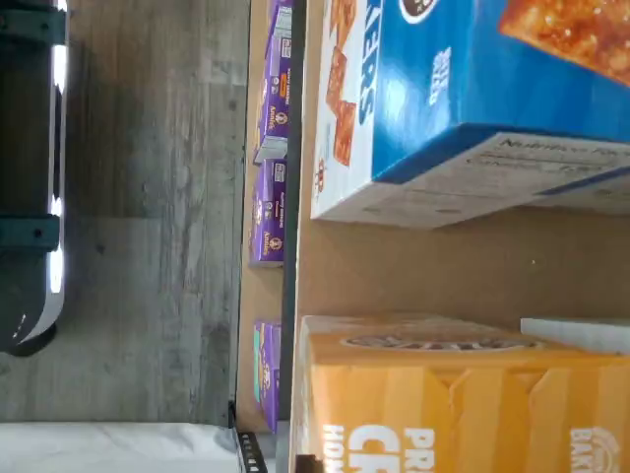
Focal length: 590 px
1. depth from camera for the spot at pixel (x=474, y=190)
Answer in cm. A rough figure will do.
22
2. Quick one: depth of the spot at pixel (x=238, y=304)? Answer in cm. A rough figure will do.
102
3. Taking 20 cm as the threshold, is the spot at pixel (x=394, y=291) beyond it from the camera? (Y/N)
Y.
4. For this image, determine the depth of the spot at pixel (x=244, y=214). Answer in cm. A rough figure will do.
101
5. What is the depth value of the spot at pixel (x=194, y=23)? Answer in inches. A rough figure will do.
42
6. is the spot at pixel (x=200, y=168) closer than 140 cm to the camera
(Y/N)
Y.
